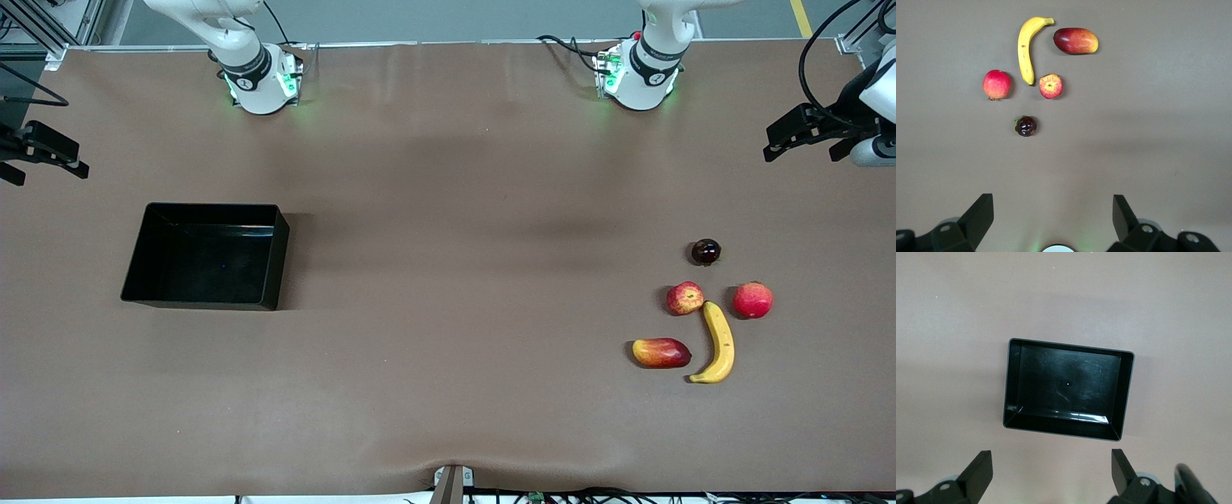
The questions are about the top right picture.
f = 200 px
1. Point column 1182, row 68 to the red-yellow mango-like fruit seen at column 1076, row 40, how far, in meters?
Around 0.328 meters.
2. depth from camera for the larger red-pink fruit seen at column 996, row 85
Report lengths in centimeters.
Around 54.6 centimeters.
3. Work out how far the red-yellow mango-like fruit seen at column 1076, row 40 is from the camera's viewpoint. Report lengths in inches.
Around 21.0 inches.
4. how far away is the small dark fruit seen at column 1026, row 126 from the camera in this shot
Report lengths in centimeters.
Around 58.6 centimeters.
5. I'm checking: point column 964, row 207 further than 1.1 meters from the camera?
Nope.
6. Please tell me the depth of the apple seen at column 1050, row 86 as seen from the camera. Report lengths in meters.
Around 0.547 meters.
